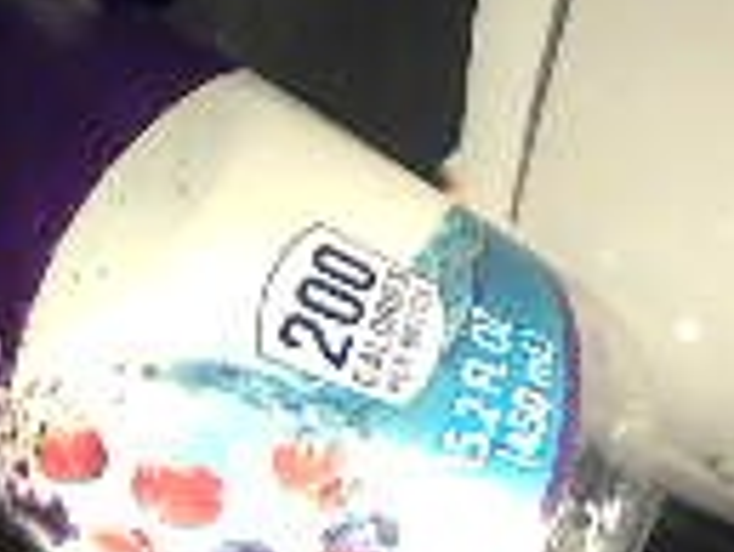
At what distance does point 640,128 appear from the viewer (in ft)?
2.092

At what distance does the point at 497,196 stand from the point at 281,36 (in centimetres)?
68.5

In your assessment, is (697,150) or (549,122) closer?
(697,150)

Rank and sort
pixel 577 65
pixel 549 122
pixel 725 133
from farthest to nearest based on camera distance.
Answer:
pixel 549 122 > pixel 577 65 > pixel 725 133

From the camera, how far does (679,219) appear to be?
685 millimetres

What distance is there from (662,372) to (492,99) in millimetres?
892

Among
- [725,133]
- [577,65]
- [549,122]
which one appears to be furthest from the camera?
[549,122]

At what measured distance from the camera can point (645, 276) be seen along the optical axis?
0.841m

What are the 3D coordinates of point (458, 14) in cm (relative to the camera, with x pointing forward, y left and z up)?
(67.6, -11.9, 44.0)

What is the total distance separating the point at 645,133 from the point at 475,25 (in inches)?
14.60

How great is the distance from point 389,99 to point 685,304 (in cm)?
77.4

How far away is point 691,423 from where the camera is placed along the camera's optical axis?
1.124m

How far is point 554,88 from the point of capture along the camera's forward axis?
72.0cm

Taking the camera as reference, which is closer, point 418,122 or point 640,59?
point 640,59

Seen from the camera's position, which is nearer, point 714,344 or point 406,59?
point 406,59

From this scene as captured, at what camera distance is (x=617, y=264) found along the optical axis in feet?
2.889

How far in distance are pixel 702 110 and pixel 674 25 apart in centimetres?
15.0

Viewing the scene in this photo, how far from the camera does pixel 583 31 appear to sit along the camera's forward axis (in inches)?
23.91

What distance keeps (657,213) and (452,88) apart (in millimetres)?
471

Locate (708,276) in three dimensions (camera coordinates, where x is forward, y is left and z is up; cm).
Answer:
(71.8, -69.0, 0.5)

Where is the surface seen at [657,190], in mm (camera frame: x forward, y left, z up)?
(685, -522, 170)

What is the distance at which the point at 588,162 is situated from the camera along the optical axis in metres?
0.764

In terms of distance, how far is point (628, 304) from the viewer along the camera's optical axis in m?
0.939
